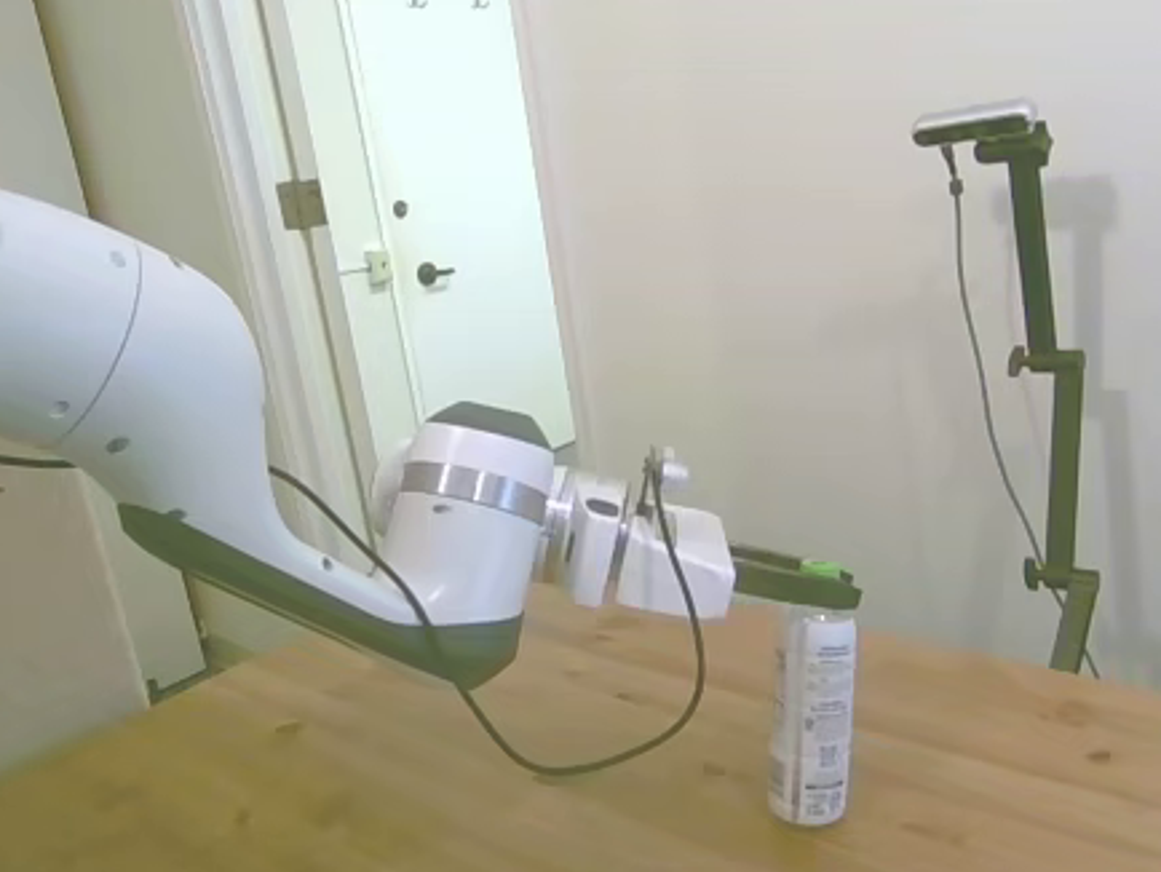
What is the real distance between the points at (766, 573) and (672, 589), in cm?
9.5
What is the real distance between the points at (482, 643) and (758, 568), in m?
0.212
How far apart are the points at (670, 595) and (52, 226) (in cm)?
40.2
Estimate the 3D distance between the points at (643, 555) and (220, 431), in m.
0.277
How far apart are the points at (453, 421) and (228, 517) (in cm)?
16.6
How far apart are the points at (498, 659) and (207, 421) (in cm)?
22.9
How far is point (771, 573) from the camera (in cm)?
74.5
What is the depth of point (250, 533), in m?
0.539
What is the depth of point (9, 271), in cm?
44.4
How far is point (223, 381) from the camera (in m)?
0.513
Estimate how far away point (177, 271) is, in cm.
51.2
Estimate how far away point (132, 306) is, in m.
0.480
